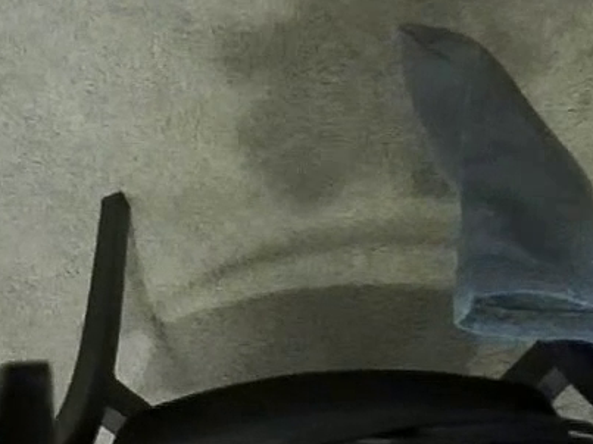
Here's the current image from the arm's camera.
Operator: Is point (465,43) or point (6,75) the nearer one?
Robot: point (465,43)
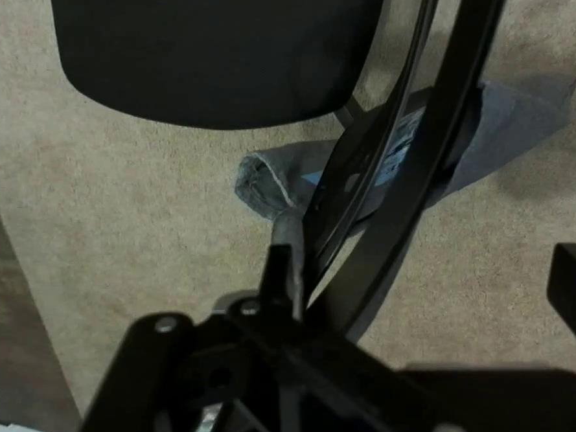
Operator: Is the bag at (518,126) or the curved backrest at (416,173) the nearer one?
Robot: the curved backrest
